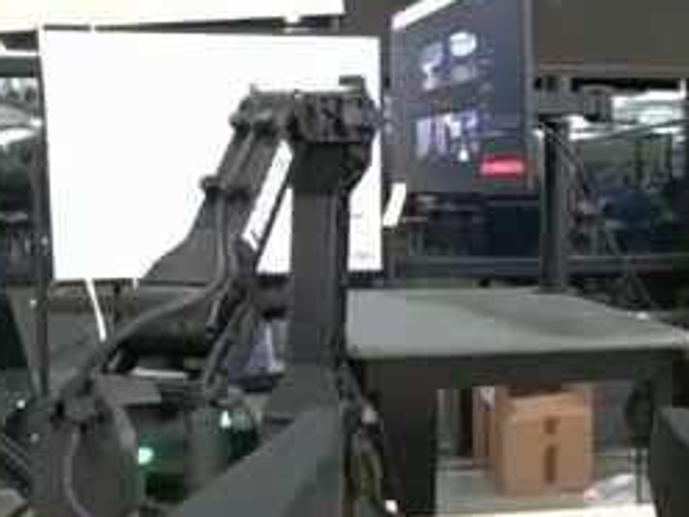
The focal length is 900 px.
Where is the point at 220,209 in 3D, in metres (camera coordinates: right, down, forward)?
(-0.081, -0.032, 0.615)

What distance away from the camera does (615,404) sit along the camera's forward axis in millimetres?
3331

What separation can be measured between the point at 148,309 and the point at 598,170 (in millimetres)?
3207

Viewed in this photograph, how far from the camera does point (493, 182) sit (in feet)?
3.956

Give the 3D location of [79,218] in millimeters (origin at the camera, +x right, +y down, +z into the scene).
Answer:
(-881, -132, 3108)

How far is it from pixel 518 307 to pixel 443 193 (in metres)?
0.225

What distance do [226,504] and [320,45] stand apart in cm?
308.4

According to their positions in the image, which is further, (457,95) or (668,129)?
(668,129)

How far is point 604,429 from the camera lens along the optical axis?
3.335 m

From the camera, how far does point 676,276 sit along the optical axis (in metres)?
3.531

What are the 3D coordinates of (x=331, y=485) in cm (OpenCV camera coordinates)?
(-0.1, 2.4, 9.3)

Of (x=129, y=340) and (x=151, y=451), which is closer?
(x=151, y=451)

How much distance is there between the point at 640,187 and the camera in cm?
353.6

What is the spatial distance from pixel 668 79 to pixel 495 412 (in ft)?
4.828

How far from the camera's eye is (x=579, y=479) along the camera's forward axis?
10.631ft

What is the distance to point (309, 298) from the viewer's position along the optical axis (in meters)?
0.690

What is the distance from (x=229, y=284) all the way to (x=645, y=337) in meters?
0.763

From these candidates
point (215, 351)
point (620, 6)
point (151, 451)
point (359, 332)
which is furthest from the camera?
point (620, 6)

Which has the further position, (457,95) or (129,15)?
(129,15)

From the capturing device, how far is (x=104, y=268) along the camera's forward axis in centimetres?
312.5

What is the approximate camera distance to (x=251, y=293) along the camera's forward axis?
1.834 feet

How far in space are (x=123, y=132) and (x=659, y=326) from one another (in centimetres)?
225.5

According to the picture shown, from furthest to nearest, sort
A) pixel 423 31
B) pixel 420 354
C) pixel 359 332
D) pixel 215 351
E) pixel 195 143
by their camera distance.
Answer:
pixel 195 143 > pixel 423 31 > pixel 359 332 > pixel 420 354 > pixel 215 351
